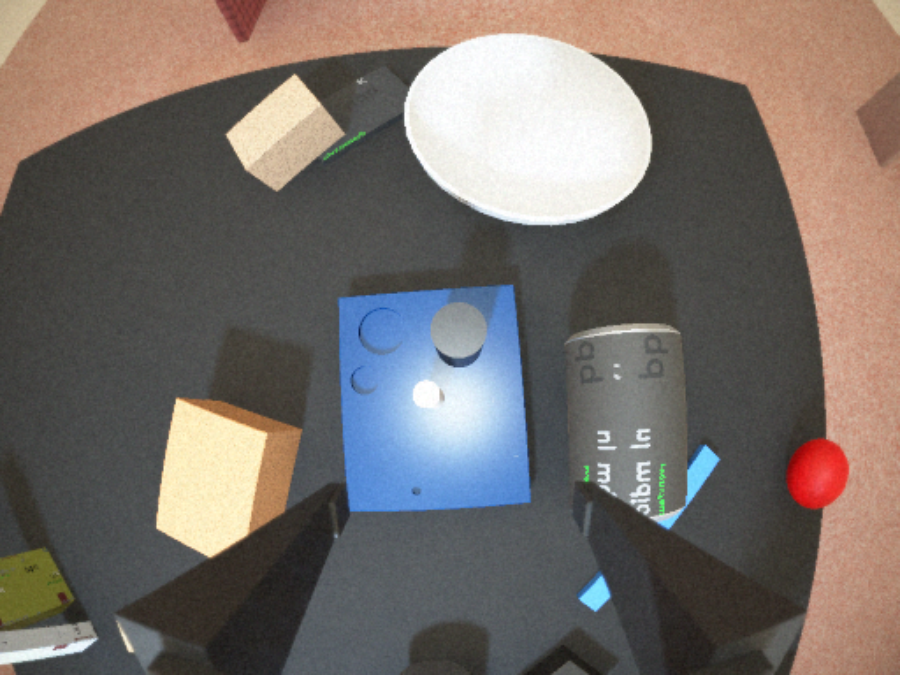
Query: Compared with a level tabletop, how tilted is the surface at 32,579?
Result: 90°
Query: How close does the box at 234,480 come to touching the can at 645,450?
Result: 17.5 centimeters
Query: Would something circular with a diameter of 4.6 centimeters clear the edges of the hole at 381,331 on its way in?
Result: no
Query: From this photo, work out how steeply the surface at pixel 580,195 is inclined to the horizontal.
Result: 36°
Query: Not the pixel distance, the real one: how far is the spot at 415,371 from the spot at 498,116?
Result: 21.9 centimeters
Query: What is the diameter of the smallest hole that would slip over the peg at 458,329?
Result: 2.9 centimeters
